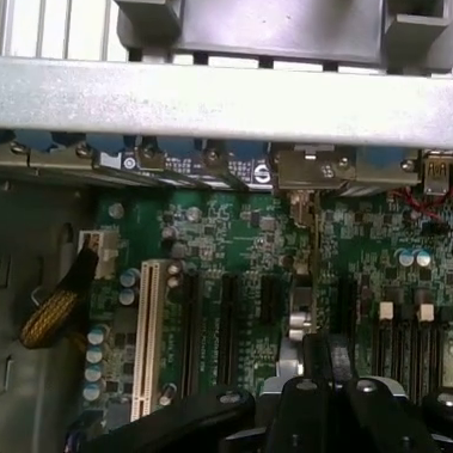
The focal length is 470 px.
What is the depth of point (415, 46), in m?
0.27
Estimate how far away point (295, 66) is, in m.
0.29
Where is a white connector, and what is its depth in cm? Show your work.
Position in the image: (99, 240)
Edge pixels: (98, 230), (98, 279)
Size in the image = 279 - 230 = 49 px
Physical size ~ 2.4 cm
Depth = focal length * physical size / size in the image = 470 * 2.4 / 49 = 23.0 cm
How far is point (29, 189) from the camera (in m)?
0.20
